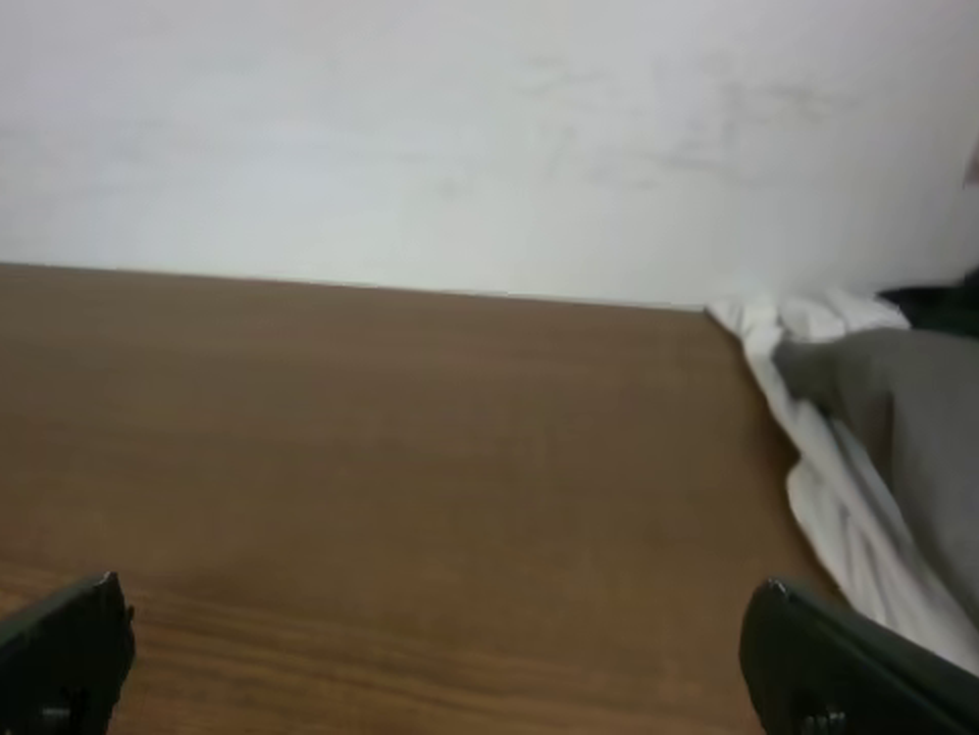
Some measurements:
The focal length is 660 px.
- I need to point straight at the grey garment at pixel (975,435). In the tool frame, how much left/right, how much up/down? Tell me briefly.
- Move 251mm to the right and 86mm down.
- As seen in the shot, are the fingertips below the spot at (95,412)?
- Yes.
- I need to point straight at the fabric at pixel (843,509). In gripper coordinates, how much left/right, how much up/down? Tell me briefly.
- Move the gripper 206mm to the right and 135mm down.
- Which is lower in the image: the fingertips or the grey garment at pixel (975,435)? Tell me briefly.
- The fingertips are lower in the image.
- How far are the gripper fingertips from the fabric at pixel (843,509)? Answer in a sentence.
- Measured from the fingertips, the fabric at pixel (843,509) is 321mm away.
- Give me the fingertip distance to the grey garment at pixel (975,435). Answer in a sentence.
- Measured from the fingertips, the grey garment at pixel (975,435) is 330mm away.
